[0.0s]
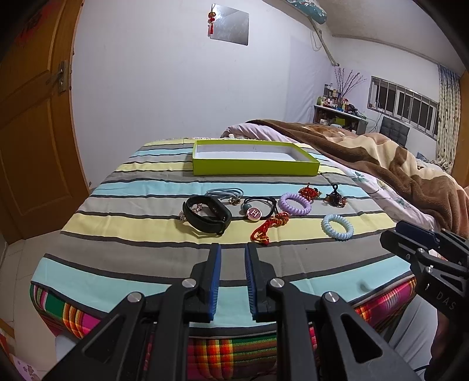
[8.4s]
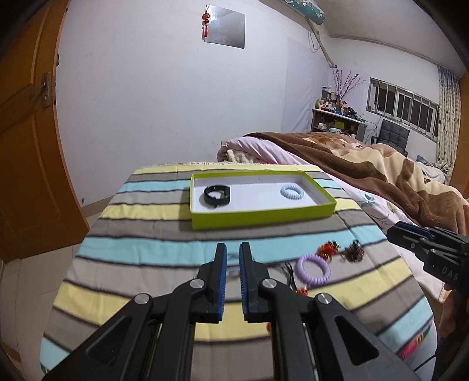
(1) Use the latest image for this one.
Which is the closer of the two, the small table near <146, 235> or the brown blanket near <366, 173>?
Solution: The small table
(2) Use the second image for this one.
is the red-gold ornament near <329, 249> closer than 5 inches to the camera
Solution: No
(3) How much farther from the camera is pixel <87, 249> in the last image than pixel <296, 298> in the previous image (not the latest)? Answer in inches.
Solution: 6 inches
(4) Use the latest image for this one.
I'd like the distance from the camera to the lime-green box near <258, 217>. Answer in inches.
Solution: Roughly 12 inches
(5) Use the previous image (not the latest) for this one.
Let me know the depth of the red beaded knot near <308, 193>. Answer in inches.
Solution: Roughly 12 inches
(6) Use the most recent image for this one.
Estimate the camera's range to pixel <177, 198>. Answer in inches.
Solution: Roughly 14 inches
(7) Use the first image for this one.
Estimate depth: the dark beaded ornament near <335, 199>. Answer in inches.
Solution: Roughly 11 inches
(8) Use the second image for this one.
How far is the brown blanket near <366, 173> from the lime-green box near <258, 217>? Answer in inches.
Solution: Roughly 27 inches
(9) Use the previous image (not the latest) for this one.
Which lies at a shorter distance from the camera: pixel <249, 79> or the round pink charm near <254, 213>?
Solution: The round pink charm near <254, 213>
